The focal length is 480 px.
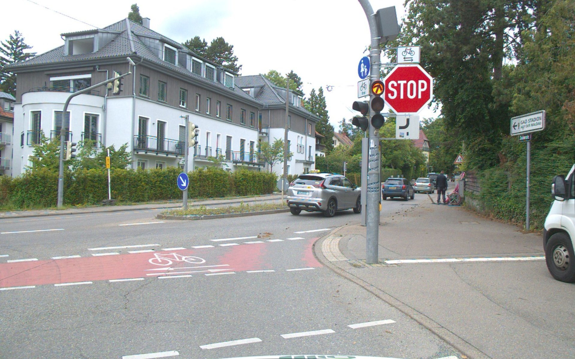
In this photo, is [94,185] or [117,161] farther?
[117,161]

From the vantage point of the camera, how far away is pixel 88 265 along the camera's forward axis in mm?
8268

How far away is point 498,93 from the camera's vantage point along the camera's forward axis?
51.6 ft

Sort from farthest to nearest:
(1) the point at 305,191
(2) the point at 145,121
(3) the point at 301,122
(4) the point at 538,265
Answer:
(3) the point at 301,122
(2) the point at 145,121
(1) the point at 305,191
(4) the point at 538,265

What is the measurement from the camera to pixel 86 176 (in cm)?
2641

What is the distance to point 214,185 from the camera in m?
33.5

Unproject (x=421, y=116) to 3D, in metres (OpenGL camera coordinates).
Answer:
(2.44, 1.09, -9.13)

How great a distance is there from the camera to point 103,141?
35852 millimetres

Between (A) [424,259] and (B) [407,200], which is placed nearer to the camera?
(A) [424,259]

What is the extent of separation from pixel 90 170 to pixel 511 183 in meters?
21.3

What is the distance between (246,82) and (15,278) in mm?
60921

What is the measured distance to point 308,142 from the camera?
67.2m

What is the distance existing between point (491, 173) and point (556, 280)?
35.6 feet

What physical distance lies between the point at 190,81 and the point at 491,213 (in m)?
29.9

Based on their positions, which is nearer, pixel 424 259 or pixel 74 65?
pixel 424 259

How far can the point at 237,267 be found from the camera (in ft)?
27.5

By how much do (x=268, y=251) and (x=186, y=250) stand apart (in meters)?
1.70

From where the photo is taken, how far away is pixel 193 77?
41.0 meters

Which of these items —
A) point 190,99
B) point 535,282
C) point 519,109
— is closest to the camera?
point 535,282

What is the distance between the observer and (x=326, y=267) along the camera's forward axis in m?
8.46

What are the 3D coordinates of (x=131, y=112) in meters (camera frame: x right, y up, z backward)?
(-11.64, 4.41, -35.11)

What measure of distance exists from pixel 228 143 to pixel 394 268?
40861 mm

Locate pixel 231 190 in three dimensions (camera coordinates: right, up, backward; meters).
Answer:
(-4.41, -0.94, -35.31)
